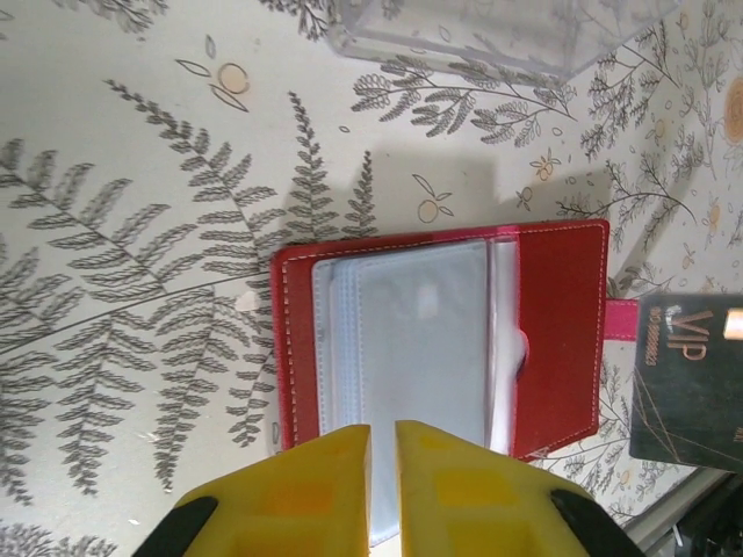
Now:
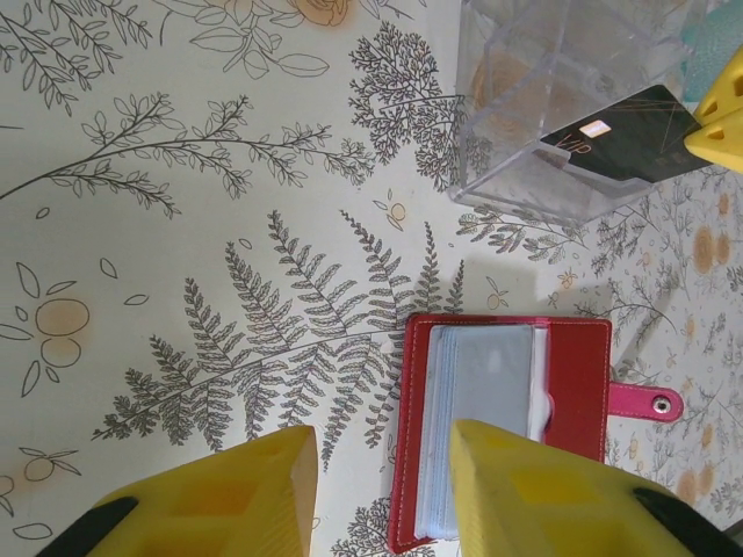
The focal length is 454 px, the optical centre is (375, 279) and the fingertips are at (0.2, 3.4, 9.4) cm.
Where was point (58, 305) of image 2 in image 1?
out of view
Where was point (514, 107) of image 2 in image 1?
out of view
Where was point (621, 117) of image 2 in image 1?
out of view
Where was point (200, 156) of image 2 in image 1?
out of view
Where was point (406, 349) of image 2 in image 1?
[275, 303]
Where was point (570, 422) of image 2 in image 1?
[553, 360]
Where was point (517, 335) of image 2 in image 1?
[462, 259]
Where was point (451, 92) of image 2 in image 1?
out of view
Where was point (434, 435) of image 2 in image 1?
[339, 417]
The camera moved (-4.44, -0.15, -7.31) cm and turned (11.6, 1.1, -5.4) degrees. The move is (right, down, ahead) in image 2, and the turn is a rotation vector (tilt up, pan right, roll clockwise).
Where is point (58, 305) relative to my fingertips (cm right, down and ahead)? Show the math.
In image 1: out of view, so can't triangulate
Estimated depth ≈ 12.8 cm
Right of the camera ≈ -9.1 cm
Down from the camera ≈ 0.8 cm
From the fingertips = (right, down, depth) − fingertips = (-9.1, 0.8, 12.8) − (0.2, 3.4, 9.4) = (-9.3, -2.6, 3.4) cm
Would the fingertips close on that exact spot? no
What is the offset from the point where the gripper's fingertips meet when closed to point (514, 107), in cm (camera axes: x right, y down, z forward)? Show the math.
In image 1: out of view, so can't triangulate
Estimated depth ≈ 21.5 cm
Right of the camera = (x − centre x) × depth / focal length = (514 − 375) × 21.5 / 454 = 6.6 cm
Down from the camera = (y − centre y) × depth / focal length = (107 − 279) × 21.5 / 454 = -8.1 cm
From the fingertips = (right, down, depth) − fingertips = (6.6, -8.1, 21.5) − (0.2, 3.4, 9.4) = (6.4, -11.5, 12.1) cm
Would the fingertips close on that exact spot? no
